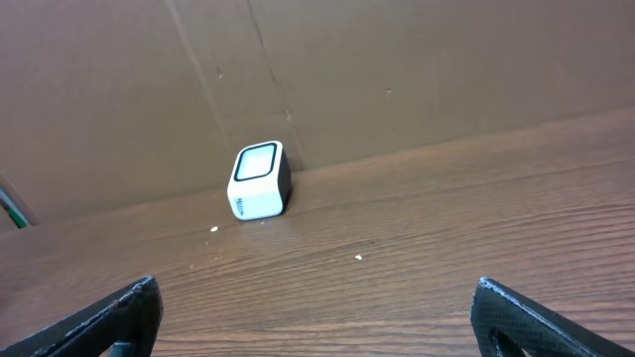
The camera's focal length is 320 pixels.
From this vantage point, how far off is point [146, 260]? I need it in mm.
about 523 mm
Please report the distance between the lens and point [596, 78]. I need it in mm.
about 516 mm
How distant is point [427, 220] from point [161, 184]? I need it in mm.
about 606 mm
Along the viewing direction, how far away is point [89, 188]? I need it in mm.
about 789 mm
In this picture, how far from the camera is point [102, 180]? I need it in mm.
about 771 mm
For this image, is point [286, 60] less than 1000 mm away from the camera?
yes
